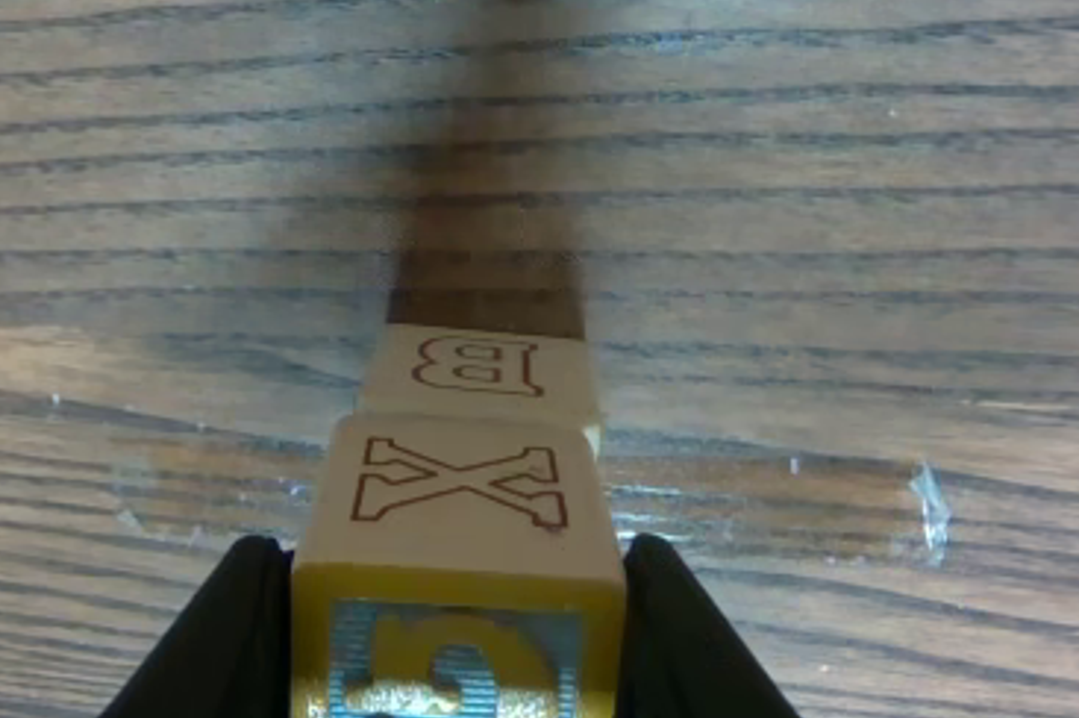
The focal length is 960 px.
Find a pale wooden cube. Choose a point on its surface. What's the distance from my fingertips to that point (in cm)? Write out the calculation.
Where the fingertips would meet: at (416, 596), depth ~ 9.5 cm
Pale wooden cube: at (460, 578), depth ~ 8.1 cm
Ahead = object depth - fingertip depth = 8.1 - 9.5 = -1.4 cm
Right of the fingertips ~ 0.4 cm
Down from the fingertips ~ -0.7 cm
Distance = sqrt(ahead**2 + right**2 + down**2) = sqrt((-1.4)**2 + 0.4**2 + (-0.7)**2) = 1.6 cm
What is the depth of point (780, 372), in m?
0.141
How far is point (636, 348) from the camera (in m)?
0.143
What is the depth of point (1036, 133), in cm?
12.9
